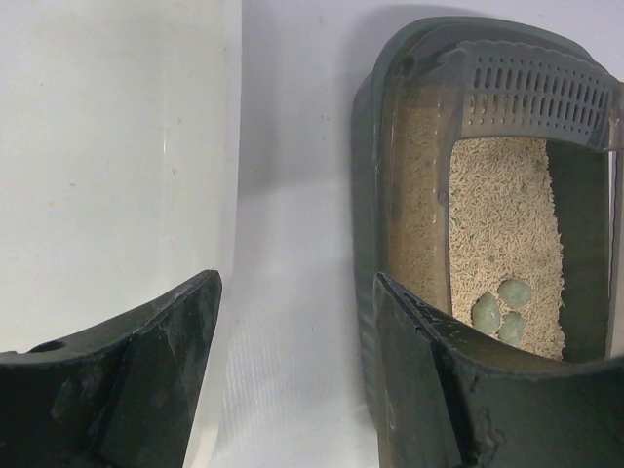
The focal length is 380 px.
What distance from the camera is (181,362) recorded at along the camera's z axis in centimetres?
10.2

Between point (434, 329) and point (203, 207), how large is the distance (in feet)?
0.643

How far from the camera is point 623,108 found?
1.009 feet

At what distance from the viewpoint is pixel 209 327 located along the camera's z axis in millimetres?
125

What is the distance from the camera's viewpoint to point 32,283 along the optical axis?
21.6 centimetres

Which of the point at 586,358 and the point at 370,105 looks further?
the point at 586,358

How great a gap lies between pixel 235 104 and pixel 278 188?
2.51 inches

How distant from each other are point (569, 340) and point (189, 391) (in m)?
0.410

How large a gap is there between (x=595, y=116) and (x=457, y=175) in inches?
4.37

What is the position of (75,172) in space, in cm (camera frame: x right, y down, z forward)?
(-13.8, -3.8, 22.2)

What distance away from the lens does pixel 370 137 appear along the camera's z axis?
0.788 ft

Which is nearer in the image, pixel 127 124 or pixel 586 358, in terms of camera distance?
pixel 127 124

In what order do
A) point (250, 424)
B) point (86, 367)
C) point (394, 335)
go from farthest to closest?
point (250, 424) > point (394, 335) > point (86, 367)

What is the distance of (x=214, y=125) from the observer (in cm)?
25.3

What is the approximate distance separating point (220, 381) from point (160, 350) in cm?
19.3

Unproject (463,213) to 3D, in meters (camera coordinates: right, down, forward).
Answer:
(0.133, -0.021, 0.330)

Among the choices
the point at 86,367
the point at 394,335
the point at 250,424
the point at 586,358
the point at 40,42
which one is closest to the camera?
the point at 86,367

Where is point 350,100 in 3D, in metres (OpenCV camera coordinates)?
(0.031, -0.105, 0.295)

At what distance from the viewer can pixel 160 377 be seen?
0.293ft

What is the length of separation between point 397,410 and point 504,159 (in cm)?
30.6

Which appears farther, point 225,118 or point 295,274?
point 295,274

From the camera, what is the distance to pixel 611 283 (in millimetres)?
346

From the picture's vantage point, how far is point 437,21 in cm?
24.7
